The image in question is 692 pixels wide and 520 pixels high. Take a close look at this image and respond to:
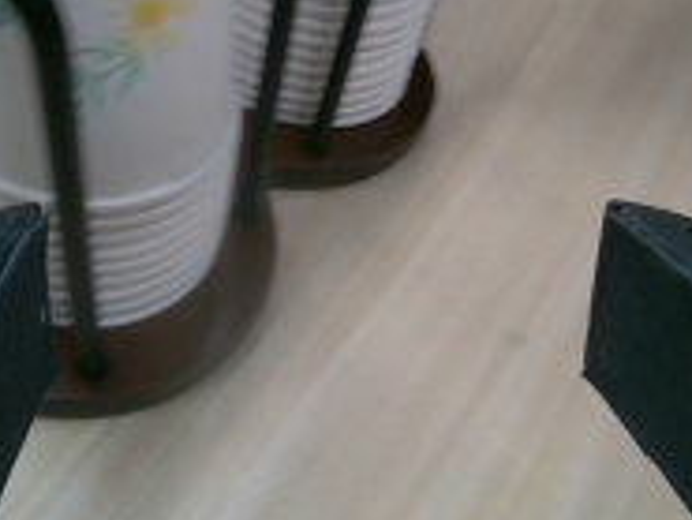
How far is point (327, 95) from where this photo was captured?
0.776 ft

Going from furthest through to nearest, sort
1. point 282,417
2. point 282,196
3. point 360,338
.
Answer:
point 282,196 → point 360,338 → point 282,417

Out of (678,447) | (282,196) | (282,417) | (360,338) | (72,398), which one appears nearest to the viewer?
(678,447)

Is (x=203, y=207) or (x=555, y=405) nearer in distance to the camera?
(x=203, y=207)

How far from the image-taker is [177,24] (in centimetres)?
14.6

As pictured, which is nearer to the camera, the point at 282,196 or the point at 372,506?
the point at 372,506

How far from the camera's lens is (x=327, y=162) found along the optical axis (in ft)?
0.833

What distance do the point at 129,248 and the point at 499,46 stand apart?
0.209 metres

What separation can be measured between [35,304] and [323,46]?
16.2cm

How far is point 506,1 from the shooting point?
35.9 centimetres

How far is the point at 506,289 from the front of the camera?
0.253 meters

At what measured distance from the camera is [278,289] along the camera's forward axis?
23.3cm

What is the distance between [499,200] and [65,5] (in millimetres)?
177

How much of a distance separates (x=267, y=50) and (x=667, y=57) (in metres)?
0.233

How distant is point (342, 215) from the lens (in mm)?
256

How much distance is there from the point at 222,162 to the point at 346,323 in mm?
65

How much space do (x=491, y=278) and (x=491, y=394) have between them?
41 millimetres

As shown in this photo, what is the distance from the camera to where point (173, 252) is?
0.630 feet

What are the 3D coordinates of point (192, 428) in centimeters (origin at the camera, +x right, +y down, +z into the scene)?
(-3.8, 4.1, 20.0)

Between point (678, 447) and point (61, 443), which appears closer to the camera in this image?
point (678, 447)

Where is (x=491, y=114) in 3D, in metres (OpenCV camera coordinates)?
(0.053, -0.054, 0.307)

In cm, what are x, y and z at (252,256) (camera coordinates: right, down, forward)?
(-2.7, -0.1, 22.6)

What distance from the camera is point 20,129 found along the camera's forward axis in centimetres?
15.3
